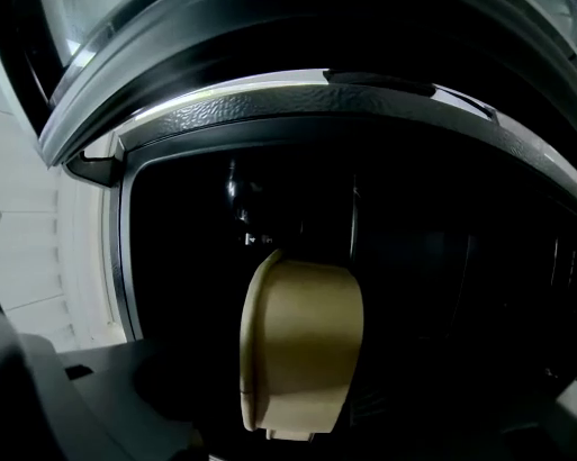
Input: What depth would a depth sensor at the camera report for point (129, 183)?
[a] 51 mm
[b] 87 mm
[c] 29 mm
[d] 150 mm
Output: b
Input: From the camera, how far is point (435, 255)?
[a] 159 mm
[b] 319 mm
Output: b
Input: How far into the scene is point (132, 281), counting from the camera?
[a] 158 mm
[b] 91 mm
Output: b
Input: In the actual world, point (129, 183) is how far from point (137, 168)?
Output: 14 mm
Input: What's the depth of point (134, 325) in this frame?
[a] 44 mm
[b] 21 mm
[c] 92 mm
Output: c
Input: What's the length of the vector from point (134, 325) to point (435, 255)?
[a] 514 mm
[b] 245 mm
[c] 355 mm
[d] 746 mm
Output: a
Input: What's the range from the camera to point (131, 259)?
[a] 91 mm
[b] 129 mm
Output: a
